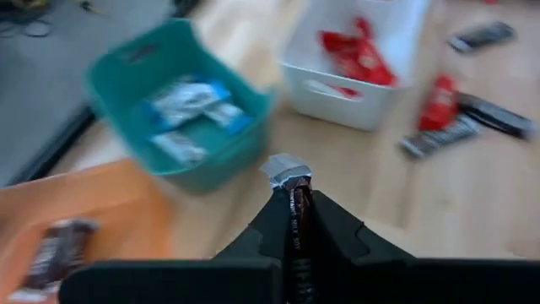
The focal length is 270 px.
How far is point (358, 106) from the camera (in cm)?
29.0
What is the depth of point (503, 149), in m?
0.298
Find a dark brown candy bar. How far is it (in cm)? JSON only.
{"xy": [59, 258], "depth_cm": 25.8}
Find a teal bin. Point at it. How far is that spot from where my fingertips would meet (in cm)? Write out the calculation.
Where the fingertips would meet: at (297, 202), depth: about 11.0 cm
Teal bin: at (165, 55), depth: about 35.6 cm
Forward = object depth - fingertip depth = 35.6 - 11.0 = 24.6 cm
Right of the fingertips: about -15.0 cm
Down from the fingertips: about -14.9 cm
Total distance = sqrt(forward^2 + right^2 + down^2) = sqrt(24.6^2 + (-15.0)^2 + (-14.9)^2) = 32.4 cm
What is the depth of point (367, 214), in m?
0.276
